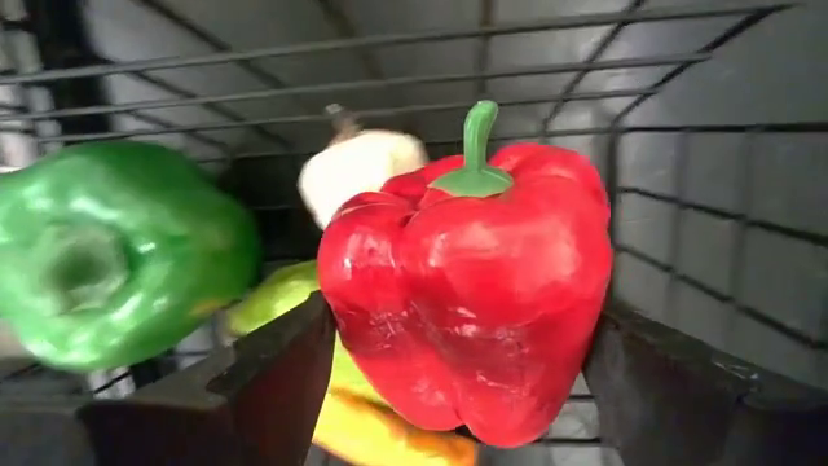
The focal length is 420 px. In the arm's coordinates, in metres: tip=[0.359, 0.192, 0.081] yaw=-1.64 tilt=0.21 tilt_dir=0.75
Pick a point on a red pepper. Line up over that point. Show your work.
Red pepper: pixel (467, 285)
Spot straight below the gripper: (456, 310)
Offset right in the picture ≈ 0.005 m
Offset up in the picture ≈ 0.017 m
Picture right, in the arm's axes = (cos(yaw), sin(yaw)) = (cos(-1.64), sin(-1.64)) = (-0.069, -0.998)
Picture up, in the arm's axes = (-sin(yaw), cos(yaw)) = (0.998, -0.069)
Move = offset right × picture right + offset up × picture up = 0.005 × (-0.069, -0.998) + 0.017 × (0.998, -0.069) = (0.017, -0.006) m
Goal = tip + move = (0.359, 0.192) + (0.017, -0.006) = (0.376, 0.186) m
Length of the move = √(0.017² + (-0.006)²) = 0.018 m
Lined up to begin with (within 0.02 m)? 0.018 < 0.02, so yes
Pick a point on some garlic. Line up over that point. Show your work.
Garlic: pixel (356, 163)
Spot straight below the gripper: (456, 310)
Offset right in the picture ≈ -0.038 m
Offset up in the picture ≈ 0.036 m
Picture right, in the arm's axes = (cos(yaw), sin(yaw)) = (cos(-1.64), sin(-1.64)) = (-0.069, -0.998)
Picture up, in the arm's axes = (-sin(yaw), cos(yaw)) = (0.998, -0.069)
Move = offset right × picture right + offset up × picture up = -0.038 × (-0.069, -0.998) + 0.036 × (0.998, -0.069) = (0.039, 0.035) m
Goal = tip + move = (0.359, 0.192) + (0.039, 0.035) = (0.398, 0.227) m
Length of the move = √(0.039² + 0.035²) = 0.052 m
Lined up to begin with (within 0.02 m)? 0.052 ≥ 0.02, so no
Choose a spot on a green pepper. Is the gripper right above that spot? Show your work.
Green pepper: pixel (105, 246)
Spot straight below the gripper: (456, 310)
Offset right in the picture ≈ -0.105 m
Offset up in the picture ≈ 0.014 m
Picture right, in the arm's axes = (cos(yaw), sin(yaw)) = (cos(-1.64), sin(-1.64)) = (-0.069, -0.998)
Picture up, in the arm's axes = (-sin(yaw), cos(yaw)) = (0.998, -0.069)
Move = offset right × picture right + offset up × picture up = -0.105 × (-0.069, -0.998) + 0.014 × (0.998, -0.069) = (0.021, 0.104) m
Goal = tip + move = (0.359, 0.192) + (0.021, 0.104) = (0.380, 0.296) m
Length of the move = √(0.021² + 0.104²) = 0.106 m
Lined up (within 0.02 m)? 0.106 ≥ 0.02, so no
